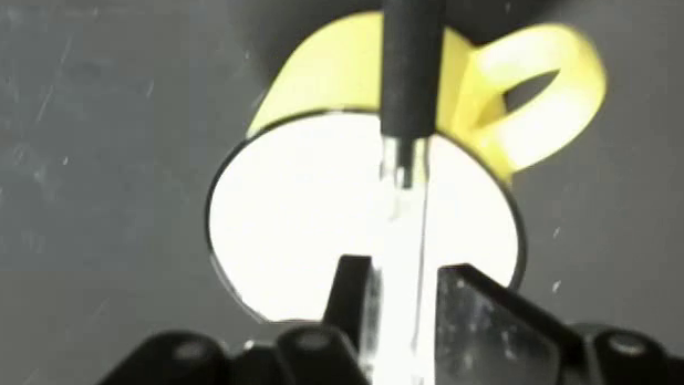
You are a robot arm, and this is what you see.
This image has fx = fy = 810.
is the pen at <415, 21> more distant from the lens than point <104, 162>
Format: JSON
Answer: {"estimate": false}
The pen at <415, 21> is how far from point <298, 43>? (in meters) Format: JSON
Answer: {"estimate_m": 0.17}
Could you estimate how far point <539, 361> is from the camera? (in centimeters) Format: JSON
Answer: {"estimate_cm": 13}
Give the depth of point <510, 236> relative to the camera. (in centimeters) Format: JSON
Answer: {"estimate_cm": 23}
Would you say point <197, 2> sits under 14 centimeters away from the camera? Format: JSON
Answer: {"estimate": false}
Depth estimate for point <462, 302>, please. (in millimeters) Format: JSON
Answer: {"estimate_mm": 152}
